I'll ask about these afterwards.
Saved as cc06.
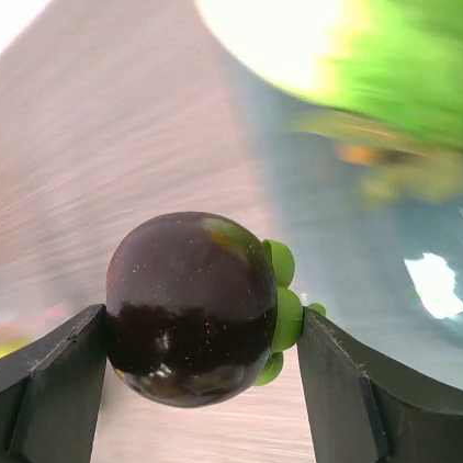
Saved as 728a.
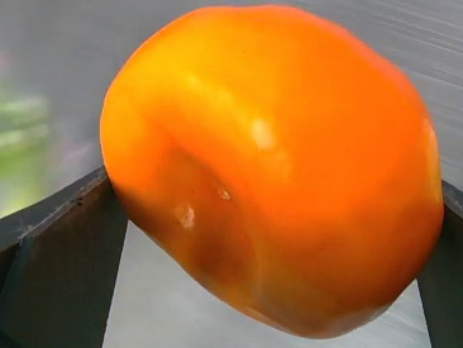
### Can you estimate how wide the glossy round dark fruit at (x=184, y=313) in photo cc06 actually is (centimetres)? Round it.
Something like 5 cm.

